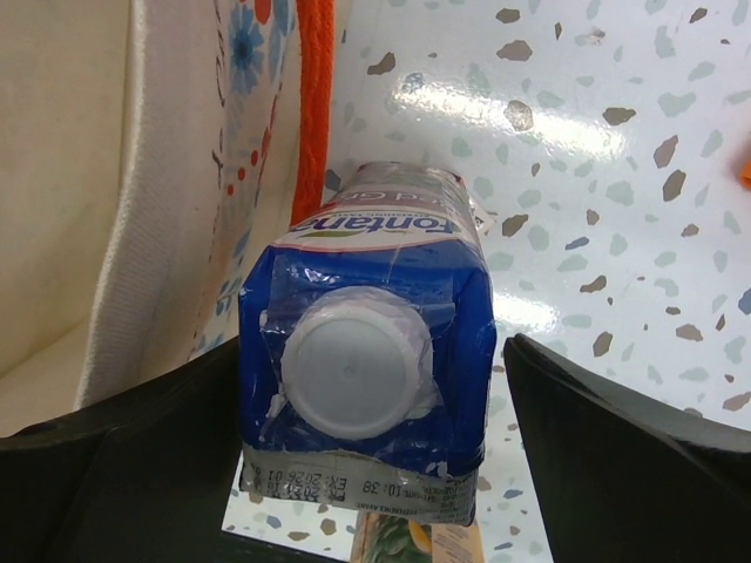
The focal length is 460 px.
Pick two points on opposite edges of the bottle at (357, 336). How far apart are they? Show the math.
True size ≈ 5.7 cm
Endpoints: (240, 323), (493, 351)
Size in pixels = √((493 - 240)² + (351 - 323)²) = 255 px
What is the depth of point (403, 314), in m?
0.097
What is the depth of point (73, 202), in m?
0.268
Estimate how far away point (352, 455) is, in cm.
10.9
